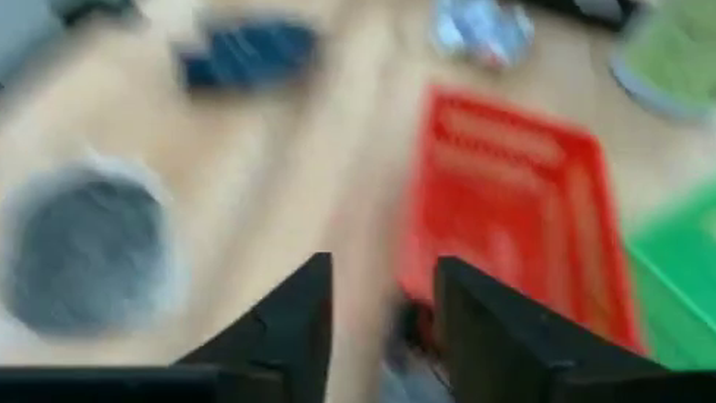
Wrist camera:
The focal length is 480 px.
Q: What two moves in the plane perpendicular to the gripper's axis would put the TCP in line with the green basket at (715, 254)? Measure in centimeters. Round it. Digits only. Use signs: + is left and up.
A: [-26, -10]
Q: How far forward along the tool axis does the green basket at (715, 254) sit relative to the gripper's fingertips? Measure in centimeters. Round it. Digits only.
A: 20
